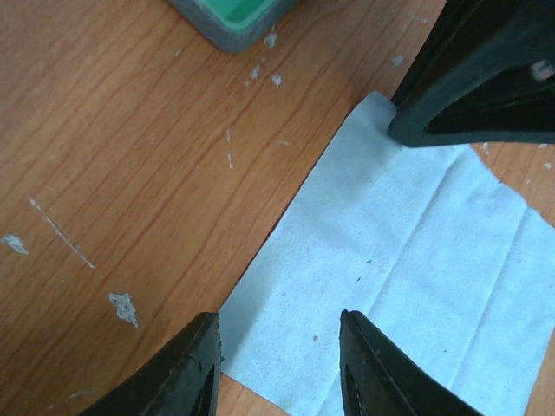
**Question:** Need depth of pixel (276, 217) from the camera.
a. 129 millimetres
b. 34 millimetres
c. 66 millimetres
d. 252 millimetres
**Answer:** a. 129 millimetres

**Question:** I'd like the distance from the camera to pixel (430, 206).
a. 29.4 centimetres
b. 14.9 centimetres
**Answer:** b. 14.9 centimetres

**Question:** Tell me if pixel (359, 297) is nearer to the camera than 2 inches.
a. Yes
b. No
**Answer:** b. No

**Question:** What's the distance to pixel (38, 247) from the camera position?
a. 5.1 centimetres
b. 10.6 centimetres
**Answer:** b. 10.6 centimetres

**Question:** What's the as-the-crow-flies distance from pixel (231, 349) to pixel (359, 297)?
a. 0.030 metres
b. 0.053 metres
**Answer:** b. 0.053 metres

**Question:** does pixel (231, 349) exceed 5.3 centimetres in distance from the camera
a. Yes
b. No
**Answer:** a. Yes

